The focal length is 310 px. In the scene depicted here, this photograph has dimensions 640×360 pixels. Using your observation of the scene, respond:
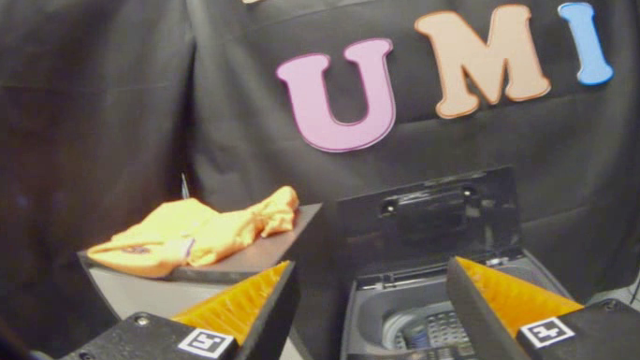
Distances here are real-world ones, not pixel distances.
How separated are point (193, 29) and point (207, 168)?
0.503 m

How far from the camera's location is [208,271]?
1.045 feet

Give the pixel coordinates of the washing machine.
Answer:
(405, 350)

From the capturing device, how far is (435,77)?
27.07 inches

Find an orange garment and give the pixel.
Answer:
(194,237)

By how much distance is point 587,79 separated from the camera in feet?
1.926

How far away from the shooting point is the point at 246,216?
41.3 centimetres

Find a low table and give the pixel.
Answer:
[162, 298]

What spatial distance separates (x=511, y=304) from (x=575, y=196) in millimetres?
882

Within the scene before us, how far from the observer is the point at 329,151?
0.798 metres

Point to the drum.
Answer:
[434, 328]

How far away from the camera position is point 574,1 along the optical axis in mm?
528

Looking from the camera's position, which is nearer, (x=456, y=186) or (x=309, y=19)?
(x=456, y=186)

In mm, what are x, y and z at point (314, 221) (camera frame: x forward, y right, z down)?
(528, -10, 82)

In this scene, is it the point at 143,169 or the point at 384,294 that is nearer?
the point at 384,294

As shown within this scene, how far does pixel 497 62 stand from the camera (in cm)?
63.8

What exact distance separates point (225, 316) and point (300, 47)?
0.800m

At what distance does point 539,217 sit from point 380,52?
69.3 centimetres

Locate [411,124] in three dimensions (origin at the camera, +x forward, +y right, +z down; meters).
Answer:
(0.731, 0.227, -0.157)

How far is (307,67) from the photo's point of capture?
0.760m
